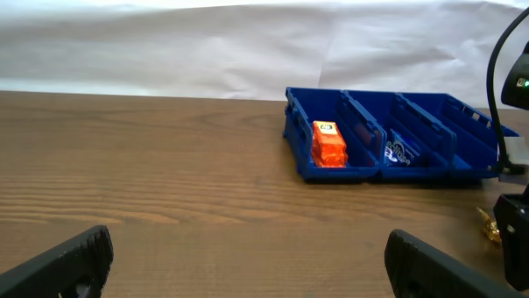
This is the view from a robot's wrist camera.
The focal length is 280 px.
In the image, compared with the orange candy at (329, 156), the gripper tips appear lower.
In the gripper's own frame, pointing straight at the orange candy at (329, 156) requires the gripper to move down.
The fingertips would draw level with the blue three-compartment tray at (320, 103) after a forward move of 0.406 m.
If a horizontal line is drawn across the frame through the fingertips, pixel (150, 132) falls above it.
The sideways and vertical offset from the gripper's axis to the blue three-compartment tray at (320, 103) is 0.108 m to the right and 0.089 m down.
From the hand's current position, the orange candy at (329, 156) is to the right.
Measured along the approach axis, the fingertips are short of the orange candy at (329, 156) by 0.290 m.
